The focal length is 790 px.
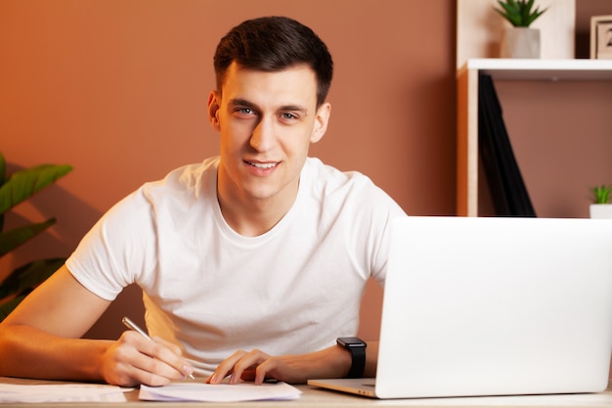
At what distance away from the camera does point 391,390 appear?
116 centimetres

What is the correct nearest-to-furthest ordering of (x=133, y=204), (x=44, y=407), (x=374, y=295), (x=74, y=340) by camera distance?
(x=44, y=407) → (x=74, y=340) → (x=133, y=204) → (x=374, y=295)

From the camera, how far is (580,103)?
2.99 metres

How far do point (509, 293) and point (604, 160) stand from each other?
2023mm

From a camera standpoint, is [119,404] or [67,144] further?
[67,144]

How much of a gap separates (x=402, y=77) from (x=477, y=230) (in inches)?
75.6

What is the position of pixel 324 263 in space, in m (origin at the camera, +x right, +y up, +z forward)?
(0.04, -0.14, 1.91)

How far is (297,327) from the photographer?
1930mm

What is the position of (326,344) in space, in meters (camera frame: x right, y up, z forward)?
(0.05, -0.35, 1.98)

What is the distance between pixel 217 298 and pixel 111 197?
1.27 metres

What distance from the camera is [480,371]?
3.91 ft

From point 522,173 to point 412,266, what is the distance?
2.00m

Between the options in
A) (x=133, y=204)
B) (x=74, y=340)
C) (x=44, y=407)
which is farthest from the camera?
(x=133, y=204)

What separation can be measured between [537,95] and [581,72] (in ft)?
0.68

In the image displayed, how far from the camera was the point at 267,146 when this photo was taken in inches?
69.5

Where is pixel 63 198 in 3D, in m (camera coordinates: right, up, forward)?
(-0.93, 0.02, 3.03)

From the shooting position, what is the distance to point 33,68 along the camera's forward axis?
120 inches

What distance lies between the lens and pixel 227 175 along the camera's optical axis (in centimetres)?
190

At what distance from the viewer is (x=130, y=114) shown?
9.91 ft

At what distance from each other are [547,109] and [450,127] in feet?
1.25

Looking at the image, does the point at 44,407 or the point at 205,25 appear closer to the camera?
the point at 44,407

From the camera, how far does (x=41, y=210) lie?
3037 mm
